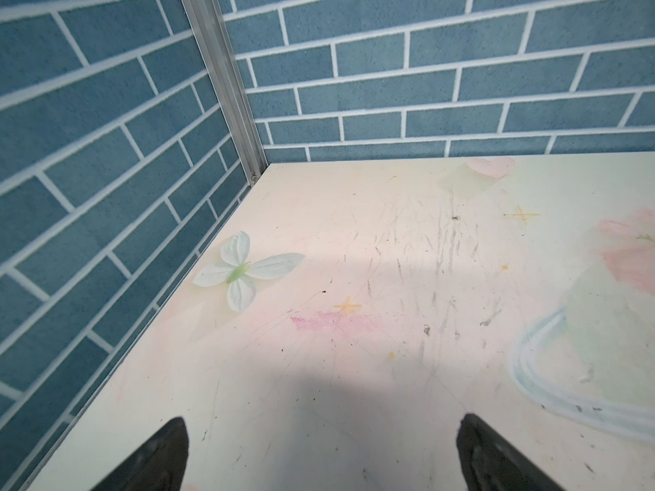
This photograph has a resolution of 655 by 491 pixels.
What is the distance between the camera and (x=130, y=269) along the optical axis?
29.7 centimetres

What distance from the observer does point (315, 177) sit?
38.8cm

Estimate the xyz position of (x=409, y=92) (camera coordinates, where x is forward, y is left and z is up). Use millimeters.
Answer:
(361, -103, 178)

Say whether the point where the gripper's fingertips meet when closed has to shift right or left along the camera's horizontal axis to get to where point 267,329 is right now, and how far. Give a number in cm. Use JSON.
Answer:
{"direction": "left", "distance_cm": 4.8}

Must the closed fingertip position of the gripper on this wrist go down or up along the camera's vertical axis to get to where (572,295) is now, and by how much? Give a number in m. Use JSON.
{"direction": "up", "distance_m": 0.021}

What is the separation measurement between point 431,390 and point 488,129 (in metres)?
0.33

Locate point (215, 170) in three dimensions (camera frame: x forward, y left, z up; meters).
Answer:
(0.419, 0.170, 0.104)

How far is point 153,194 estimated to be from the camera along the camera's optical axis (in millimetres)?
323

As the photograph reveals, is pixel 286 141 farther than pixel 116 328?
Yes

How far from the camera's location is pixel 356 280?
0.25 metres

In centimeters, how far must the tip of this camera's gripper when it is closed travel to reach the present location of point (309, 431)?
9.3

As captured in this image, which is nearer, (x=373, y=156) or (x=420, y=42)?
(x=420, y=42)

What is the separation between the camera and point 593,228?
0.25 metres

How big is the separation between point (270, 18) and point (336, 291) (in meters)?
0.32

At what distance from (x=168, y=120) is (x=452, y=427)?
0.40 meters

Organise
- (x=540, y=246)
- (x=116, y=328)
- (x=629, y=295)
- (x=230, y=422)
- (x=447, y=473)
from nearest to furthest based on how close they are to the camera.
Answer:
(x=447, y=473) < (x=230, y=422) < (x=629, y=295) < (x=540, y=246) < (x=116, y=328)

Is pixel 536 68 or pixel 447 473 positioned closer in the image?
pixel 447 473

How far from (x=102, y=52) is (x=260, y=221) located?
20.3 cm

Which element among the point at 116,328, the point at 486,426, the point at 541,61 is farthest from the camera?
the point at 541,61

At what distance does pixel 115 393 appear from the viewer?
7.98 inches

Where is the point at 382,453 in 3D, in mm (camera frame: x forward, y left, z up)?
(154, -32, -113)

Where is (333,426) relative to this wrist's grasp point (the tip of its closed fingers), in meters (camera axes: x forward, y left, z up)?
(0.076, -0.006, -0.050)

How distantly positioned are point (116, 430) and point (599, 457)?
0.968 feet

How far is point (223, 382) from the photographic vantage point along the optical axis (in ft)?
0.65

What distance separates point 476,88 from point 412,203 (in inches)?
6.11

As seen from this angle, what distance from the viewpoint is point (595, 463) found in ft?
0.45

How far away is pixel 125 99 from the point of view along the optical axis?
28.6 cm
